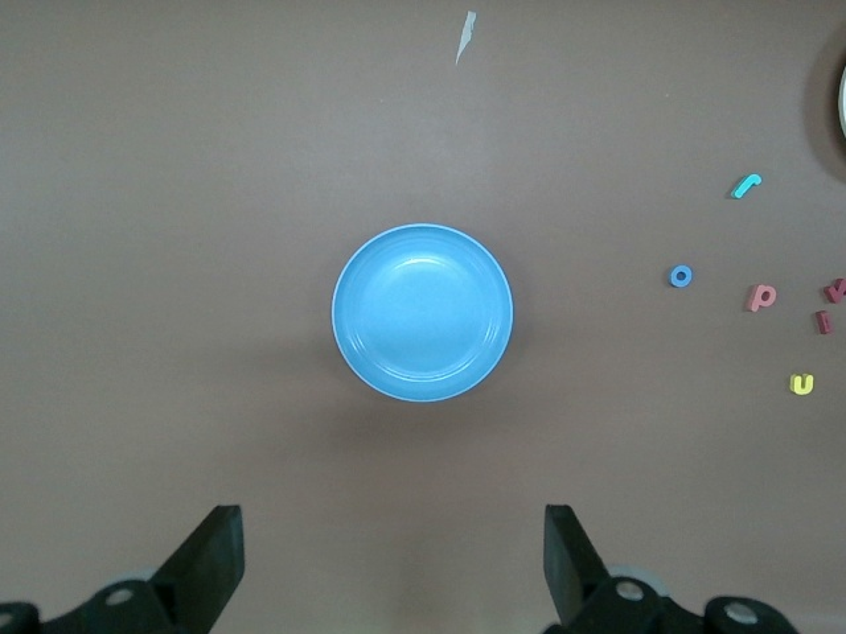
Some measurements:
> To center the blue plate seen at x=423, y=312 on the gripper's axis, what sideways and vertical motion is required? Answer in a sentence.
Move 0.2 in right and 1.5 in up.
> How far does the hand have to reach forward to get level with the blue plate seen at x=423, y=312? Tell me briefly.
Approx. 16.5 in.
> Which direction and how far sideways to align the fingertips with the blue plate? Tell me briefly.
Something like 0.2 in right.
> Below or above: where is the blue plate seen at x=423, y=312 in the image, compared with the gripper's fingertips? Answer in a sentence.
In the image, the blue plate seen at x=423, y=312 is above the gripper's fingertips.
